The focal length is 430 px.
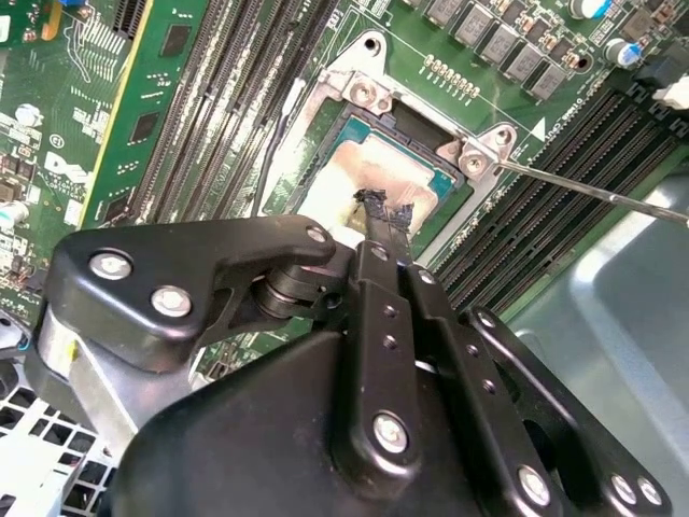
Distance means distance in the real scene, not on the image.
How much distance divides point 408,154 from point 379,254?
0.050m

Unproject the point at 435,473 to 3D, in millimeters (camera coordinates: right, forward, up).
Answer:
(15, 67, -34)

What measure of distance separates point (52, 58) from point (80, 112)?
0.059 ft

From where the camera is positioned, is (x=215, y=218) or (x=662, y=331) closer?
(x=662, y=331)

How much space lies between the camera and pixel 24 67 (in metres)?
0.143

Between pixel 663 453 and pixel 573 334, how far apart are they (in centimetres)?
5.3

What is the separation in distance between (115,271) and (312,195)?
96mm

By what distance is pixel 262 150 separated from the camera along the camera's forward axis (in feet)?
0.507

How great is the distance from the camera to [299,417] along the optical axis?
0.064 m

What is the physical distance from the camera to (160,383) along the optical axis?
6.6 cm

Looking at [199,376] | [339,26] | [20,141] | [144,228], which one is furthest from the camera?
[199,376]

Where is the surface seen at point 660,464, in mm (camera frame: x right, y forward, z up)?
(90, 120, -59)

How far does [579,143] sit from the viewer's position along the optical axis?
152 millimetres

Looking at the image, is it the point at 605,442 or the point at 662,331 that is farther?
the point at 662,331

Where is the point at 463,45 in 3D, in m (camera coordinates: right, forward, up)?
(0.039, 0.135, 0.067)

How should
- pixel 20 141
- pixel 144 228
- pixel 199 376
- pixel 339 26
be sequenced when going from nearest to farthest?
pixel 144 228 → pixel 339 26 → pixel 20 141 → pixel 199 376

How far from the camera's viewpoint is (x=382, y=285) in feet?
0.343

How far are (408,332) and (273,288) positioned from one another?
3.7cm

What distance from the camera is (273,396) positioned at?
65mm

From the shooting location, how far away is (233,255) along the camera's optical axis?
0.089m

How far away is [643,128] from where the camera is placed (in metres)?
0.145

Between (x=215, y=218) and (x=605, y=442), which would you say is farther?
(x=215, y=218)

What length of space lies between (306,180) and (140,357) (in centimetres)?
10.6
